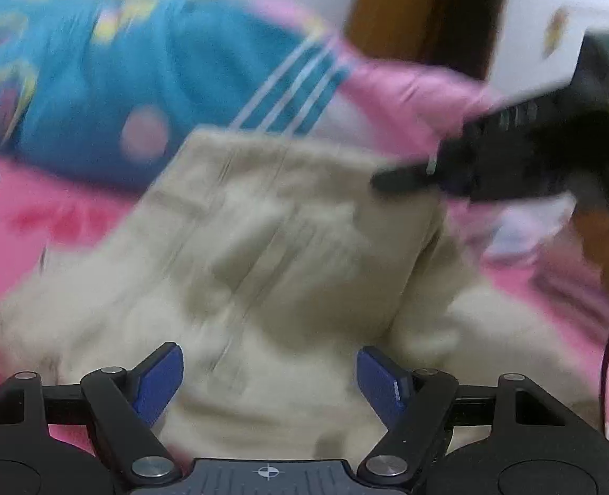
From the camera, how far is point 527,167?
0.610ft

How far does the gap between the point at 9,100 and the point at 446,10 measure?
3.29 m

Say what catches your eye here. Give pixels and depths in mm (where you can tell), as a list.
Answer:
- rolled blue-and-pink quilt (84, 71): 424 mm
- beige garment (269, 271)

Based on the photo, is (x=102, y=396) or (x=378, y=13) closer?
(x=102, y=396)

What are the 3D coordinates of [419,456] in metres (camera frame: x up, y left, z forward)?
(-0.040, -0.023, 0.066)

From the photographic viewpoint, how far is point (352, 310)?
0.21 meters

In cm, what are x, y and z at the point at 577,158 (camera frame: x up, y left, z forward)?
(4.7, -14.6, 16.9)

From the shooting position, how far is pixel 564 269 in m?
0.64

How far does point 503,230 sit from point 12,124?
0.96m

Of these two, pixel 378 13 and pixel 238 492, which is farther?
pixel 378 13

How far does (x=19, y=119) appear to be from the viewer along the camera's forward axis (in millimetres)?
422

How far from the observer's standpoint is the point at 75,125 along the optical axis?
0.42m

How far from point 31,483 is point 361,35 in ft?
9.75

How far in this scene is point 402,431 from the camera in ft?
0.25

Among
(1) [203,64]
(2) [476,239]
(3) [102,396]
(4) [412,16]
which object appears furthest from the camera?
(4) [412,16]

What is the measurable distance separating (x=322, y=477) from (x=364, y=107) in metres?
0.46

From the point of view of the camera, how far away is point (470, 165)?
7.53 inches

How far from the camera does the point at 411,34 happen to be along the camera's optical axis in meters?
2.75
